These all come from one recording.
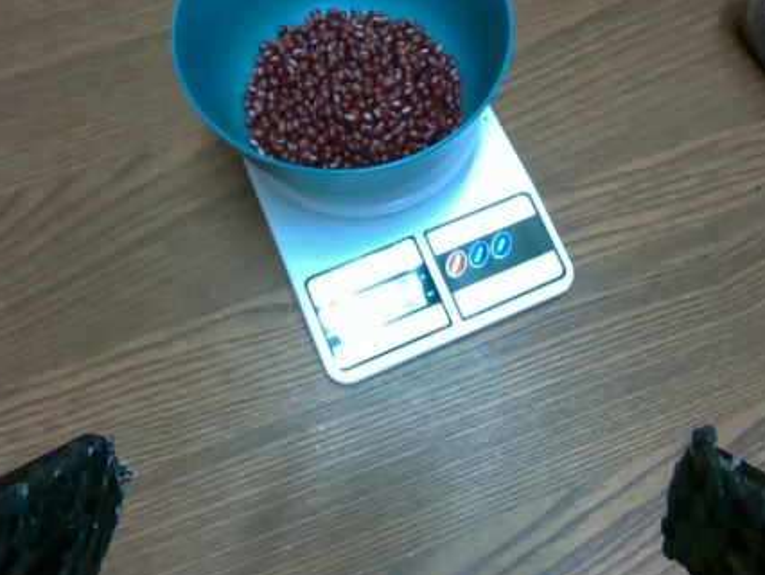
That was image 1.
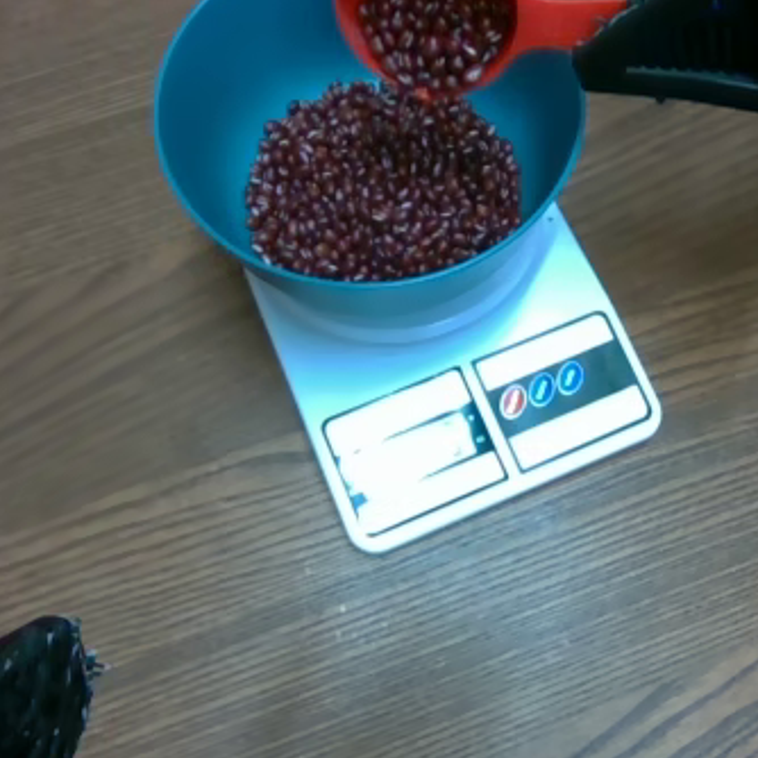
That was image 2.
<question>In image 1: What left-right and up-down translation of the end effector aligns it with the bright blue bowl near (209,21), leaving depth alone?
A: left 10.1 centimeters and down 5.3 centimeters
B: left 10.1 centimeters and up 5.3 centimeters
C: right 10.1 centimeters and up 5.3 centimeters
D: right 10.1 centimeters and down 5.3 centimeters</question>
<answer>B</answer>
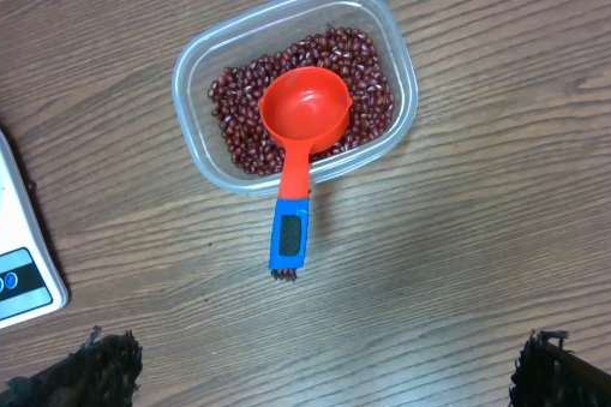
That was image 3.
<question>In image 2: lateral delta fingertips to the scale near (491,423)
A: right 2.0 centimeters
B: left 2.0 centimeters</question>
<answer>A</answer>
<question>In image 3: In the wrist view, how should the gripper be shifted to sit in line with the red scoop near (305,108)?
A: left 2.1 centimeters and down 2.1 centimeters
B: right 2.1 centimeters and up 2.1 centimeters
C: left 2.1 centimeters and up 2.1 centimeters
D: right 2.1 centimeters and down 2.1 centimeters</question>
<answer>C</answer>
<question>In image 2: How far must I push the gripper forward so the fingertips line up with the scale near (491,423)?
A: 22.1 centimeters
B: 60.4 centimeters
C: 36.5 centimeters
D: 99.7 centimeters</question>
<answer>A</answer>
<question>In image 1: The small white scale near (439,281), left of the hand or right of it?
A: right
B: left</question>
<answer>A</answer>
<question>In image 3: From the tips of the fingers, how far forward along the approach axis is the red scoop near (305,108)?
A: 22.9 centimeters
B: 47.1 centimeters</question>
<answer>A</answer>
